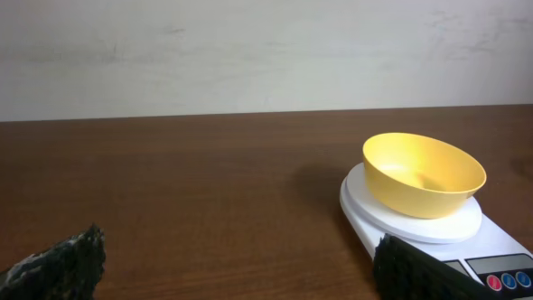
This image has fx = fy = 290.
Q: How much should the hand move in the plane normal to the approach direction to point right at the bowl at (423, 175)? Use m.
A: It's 0.222 meters right and 0.120 meters down in the gripper's frame.
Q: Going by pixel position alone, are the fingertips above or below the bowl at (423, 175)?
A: The fingertips appear below the bowl at (423, 175) in the photo.
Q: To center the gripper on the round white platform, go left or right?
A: Going by the photo, right.
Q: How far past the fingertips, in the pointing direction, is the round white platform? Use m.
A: I'd say 0.157 meters.
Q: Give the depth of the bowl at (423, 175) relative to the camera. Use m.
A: Around 0.360 meters.
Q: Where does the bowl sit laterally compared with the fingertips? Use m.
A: Roughly 0.222 meters right for the bowl.
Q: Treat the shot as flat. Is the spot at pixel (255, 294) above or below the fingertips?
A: In the shot, the spot at pixel (255, 294) is below the fingertips.
